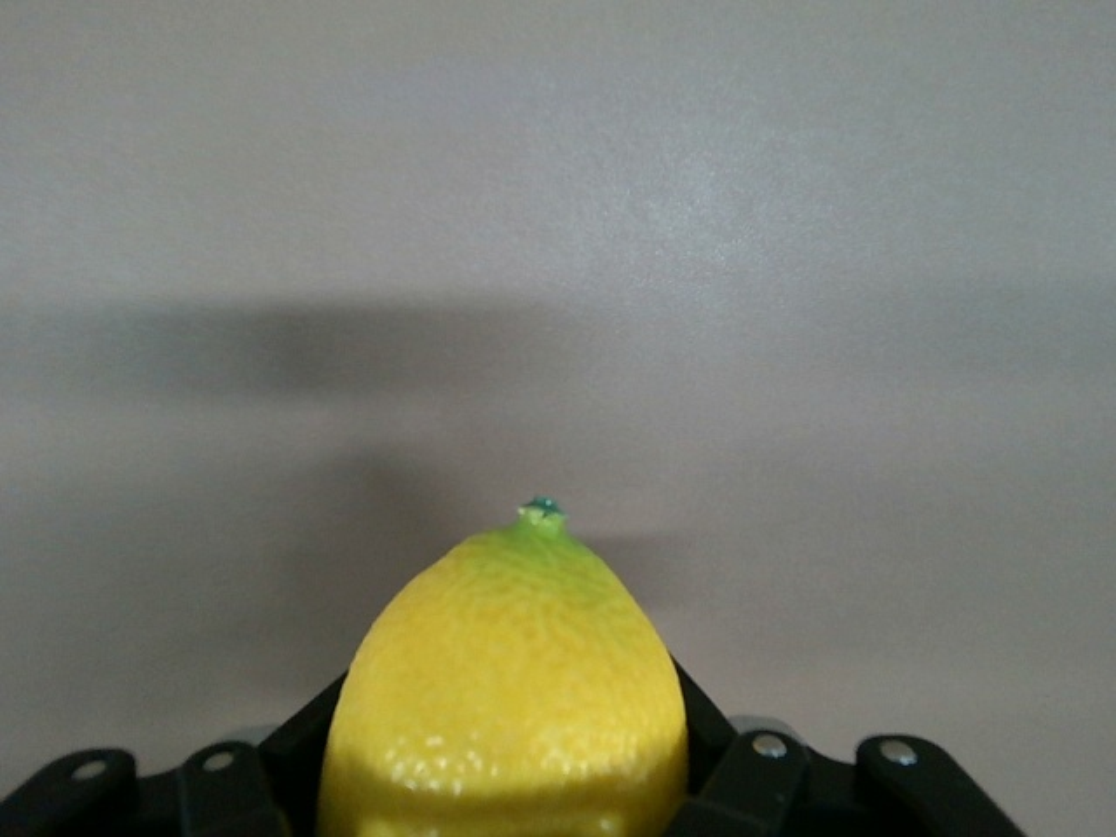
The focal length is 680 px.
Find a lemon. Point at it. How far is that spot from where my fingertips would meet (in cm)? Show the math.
Where the fingertips would meet: pixel (517, 666), depth ≈ 16.4 cm
Lemon: pixel (510, 705), depth ≈ 9.5 cm
Ahead = object depth - fingertip depth = 9.5 - 16.4 = -6.9 cm
Right of the fingertips ≈ 0.3 cm
Down from the fingertips ≈ -1.9 cm
Straight-line distance = √(ahead² + right² + down²) = √((-6.9)² + 0.3² + (-1.9)²) = 7.2 cm
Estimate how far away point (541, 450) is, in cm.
22.8
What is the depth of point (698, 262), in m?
0.218
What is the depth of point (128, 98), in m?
0.199
